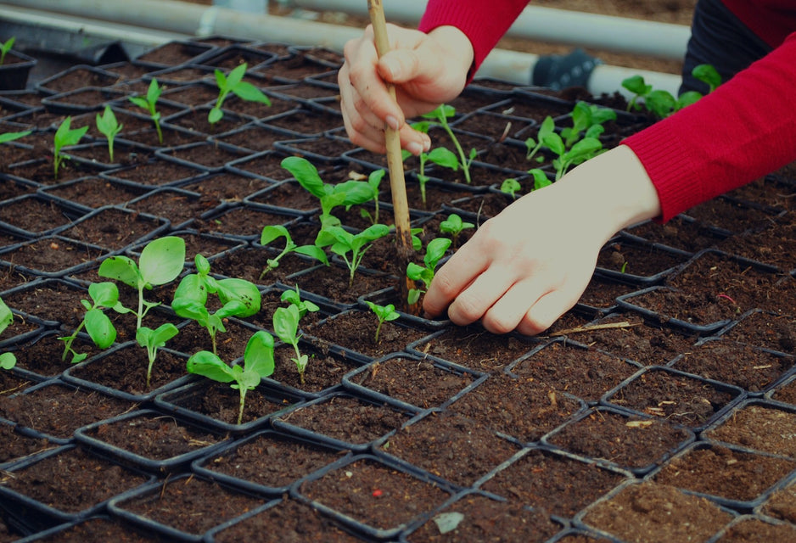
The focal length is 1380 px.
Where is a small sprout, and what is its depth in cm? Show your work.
Location: (226, 293)
Opposite edges: (174, 293), (260, 305)
Size in the image = sqrt((260 - 174)^2 + (305 - 293)^2) = 87 px
Physical size: about 5.0 cm
Distance = focal length * physical size / size in the image = 1380 * 5.0 / 87 = 79.3 cm
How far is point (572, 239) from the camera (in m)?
0.788
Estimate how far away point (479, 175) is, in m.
1.037
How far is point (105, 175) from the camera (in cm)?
104.4
